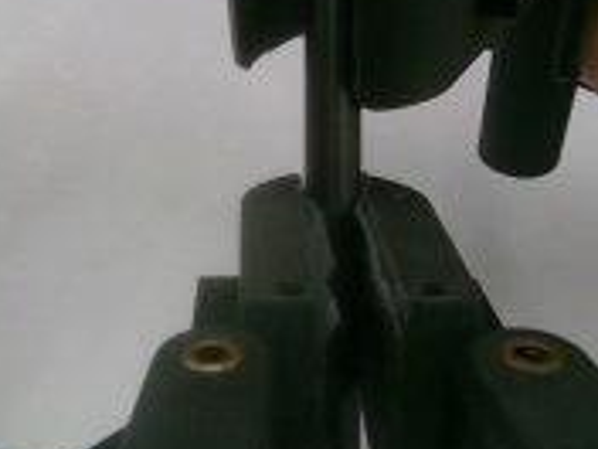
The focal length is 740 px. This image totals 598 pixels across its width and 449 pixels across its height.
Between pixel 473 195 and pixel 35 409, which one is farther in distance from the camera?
pixel 473 195

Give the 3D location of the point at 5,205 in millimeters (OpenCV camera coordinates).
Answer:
(-99, -6, 242)

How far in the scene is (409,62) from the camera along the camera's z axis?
0.275 ft

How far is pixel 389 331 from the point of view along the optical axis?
81 mm

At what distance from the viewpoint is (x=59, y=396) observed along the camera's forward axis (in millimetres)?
197

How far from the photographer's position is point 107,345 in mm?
214

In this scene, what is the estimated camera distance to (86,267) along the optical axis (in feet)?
0.768

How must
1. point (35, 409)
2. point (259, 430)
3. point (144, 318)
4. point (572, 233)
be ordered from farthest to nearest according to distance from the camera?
point (572, 233) > point (144, 318) > point (35, 409) > point (259, 430)

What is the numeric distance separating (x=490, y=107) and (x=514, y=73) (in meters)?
0.017

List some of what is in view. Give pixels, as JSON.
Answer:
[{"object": "thin black handle", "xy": [331, 144]}]

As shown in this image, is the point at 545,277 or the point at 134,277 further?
the point at 545,277

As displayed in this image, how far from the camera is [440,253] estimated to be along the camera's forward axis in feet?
0.290

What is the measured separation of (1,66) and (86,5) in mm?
78

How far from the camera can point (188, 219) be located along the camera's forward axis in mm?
267

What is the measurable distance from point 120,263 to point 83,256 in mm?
12

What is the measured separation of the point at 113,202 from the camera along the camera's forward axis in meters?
0.261

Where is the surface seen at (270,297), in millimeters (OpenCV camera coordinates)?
(-3, 8, 78)
